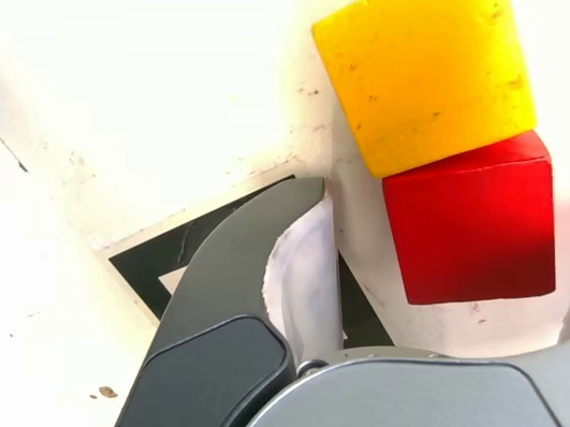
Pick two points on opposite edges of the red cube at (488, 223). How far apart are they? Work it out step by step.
Real size ~ 3.9 cm
Endpoints: (395, 244), (553, 209)
Apparent size = sqrt((553 - 395)**2 + (244 - 209)**2) = 162 px
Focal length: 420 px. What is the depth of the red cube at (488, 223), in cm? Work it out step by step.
Distance = focal length * real size / apparent size = 420 * 3.9 / 162 = 10.1 cm
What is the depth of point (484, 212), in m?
0.10
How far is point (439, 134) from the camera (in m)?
0.10
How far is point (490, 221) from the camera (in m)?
0.10
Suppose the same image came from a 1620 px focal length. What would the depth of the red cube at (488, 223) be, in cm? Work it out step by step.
Distance = focal length * real size / apparent size = 1620 * 3.9 / 162 = 39.0 cm
